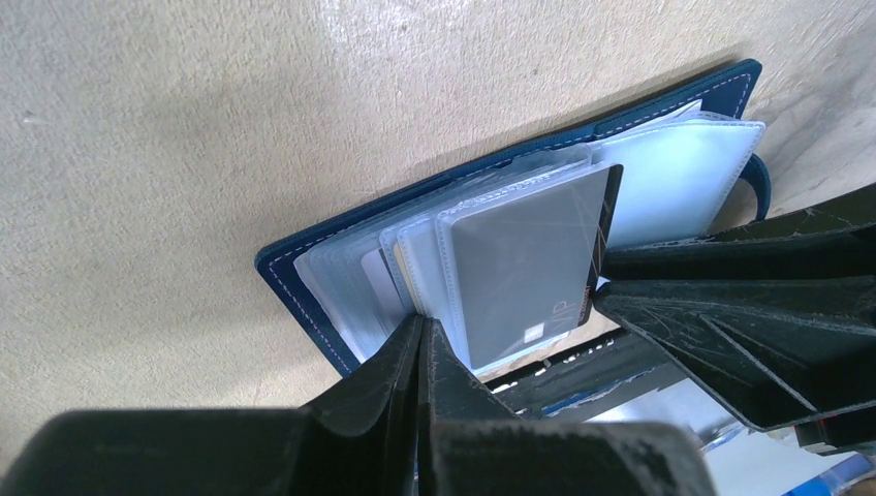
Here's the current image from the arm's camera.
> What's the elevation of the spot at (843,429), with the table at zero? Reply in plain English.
Measured up from the table, the spot at (843,429) is at 9.0 cm.
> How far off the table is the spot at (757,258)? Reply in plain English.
Measured up from the table, the spot at (757,258) is at 3.7 cm.
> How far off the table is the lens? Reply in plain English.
The camera is 9.4 cm above the table.
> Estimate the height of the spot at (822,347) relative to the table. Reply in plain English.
Relative to the table, the height of the spot at (822,347) is 7.0 cm.
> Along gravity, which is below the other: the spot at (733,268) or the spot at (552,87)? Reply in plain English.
Of the spot at (733,268) and the spot at (552,87), the spot at (552,87) is lower.
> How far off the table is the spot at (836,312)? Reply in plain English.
Measured up from the table, the spot at (836,312) is at 6.7 cm.
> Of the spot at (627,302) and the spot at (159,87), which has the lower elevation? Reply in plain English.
Of the spot at (627,302) and the spot at (159,87), the spot at (159,87) is lower.
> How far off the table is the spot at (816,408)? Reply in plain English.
Measured up from the table, the spot at (816,408) is at 8.2 cm.
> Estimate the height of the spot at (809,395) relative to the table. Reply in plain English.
Relative to the table, the height of the spot at (809,395) is 7.8 cm.
